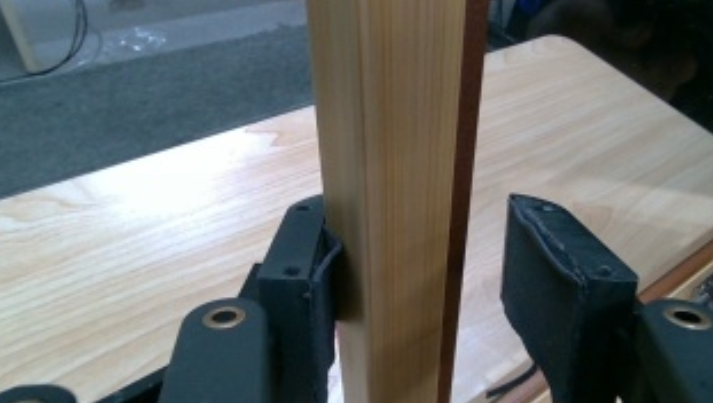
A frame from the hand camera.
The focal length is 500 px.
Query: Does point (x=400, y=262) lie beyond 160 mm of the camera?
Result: no
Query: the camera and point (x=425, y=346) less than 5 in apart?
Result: yes
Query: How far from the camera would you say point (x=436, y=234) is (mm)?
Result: 84 mm
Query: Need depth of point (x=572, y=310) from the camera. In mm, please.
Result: 73 mm
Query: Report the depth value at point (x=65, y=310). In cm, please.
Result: 25.1 cm
